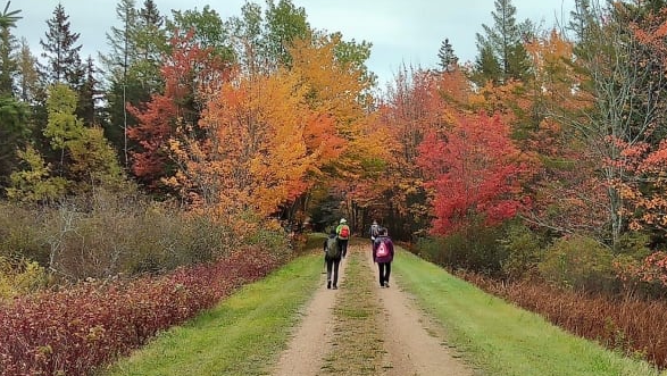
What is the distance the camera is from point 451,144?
101 ft

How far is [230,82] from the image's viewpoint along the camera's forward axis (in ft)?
82.9

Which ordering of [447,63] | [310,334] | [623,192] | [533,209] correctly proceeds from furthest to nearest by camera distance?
[447,63] > [533,209] > [623,192] > [310,334]

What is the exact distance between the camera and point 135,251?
1794 cm

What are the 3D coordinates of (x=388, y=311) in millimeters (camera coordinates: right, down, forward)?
(1089, 2475, 12301)

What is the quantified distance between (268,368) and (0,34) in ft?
25.6

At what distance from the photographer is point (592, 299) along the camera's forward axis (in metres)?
17.7

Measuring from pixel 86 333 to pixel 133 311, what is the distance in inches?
69.3

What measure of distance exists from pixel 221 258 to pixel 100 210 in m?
3.91

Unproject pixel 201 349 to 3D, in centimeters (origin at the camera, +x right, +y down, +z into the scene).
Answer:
(-196, 239, 911)

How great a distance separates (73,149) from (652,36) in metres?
33.6

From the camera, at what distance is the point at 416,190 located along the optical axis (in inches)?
1472

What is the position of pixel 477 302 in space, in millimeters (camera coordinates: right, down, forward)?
(3414, 2716, 14590)

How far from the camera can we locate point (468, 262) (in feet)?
94.6

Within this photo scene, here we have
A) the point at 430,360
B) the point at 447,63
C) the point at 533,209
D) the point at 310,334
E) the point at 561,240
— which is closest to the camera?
the point at 430,360

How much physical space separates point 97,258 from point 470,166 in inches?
723

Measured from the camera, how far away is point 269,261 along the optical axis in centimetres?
2096

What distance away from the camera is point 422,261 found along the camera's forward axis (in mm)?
26869

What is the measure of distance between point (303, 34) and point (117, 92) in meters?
16.4

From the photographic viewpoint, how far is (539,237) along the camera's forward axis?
26435 millimetres

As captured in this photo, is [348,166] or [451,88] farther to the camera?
[451,88]

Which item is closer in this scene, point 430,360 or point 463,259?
point 430,360

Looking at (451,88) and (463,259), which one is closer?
(463,259)
